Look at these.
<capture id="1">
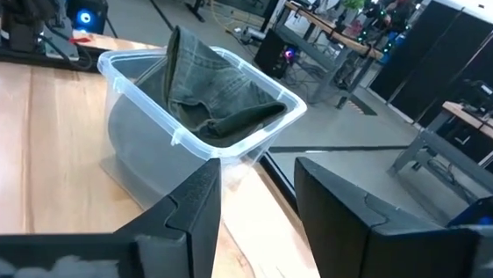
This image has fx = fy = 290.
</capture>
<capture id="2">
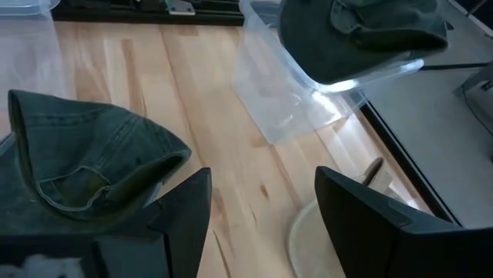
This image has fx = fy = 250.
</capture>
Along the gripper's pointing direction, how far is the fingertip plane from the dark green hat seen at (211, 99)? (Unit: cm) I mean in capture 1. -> About 28.9 cm.
